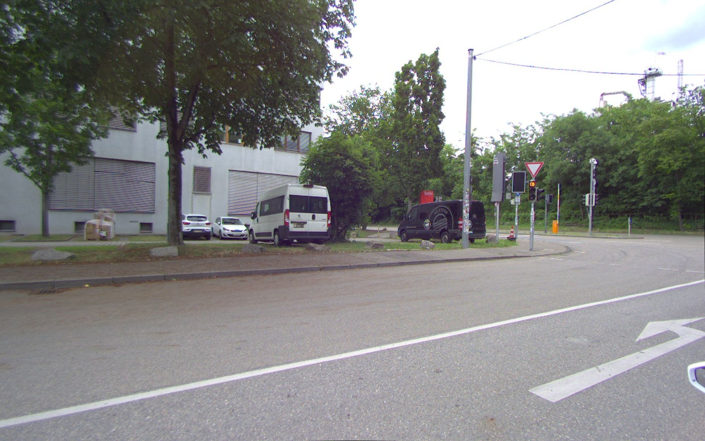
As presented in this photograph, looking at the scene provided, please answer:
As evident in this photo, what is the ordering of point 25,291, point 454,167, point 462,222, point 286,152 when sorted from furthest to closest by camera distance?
point 454,167, point 286,152, point 462,222, point 25,291

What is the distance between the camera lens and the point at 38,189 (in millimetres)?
22300

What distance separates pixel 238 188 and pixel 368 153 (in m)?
13.9

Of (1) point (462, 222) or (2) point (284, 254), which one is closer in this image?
(2) point (284, 254)

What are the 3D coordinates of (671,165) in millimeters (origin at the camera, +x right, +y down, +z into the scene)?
(27248, -4742, 31191)

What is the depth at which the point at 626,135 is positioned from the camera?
34.5 meters

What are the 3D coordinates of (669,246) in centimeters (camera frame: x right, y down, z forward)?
(1581, 112, 1817)

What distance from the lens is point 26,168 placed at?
22.0m

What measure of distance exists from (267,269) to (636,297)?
27.0 ft

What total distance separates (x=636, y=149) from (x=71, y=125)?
47.1 m

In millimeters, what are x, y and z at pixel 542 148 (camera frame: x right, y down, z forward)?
(24372, -9320, 47148)

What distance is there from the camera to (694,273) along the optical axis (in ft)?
32.6

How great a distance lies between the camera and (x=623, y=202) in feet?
119

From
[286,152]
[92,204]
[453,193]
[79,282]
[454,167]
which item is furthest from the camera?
[454,167]

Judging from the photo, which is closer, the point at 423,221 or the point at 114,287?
the point at 114,287

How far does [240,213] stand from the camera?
2879cm

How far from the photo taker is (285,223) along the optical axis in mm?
13991

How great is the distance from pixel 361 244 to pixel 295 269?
17.7 feet

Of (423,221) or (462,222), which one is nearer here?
(462,222)

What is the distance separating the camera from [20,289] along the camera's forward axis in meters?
6.94

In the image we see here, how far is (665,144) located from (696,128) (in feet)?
7.63

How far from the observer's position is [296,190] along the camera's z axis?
14.3 m

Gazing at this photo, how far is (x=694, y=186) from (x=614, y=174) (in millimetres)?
6123
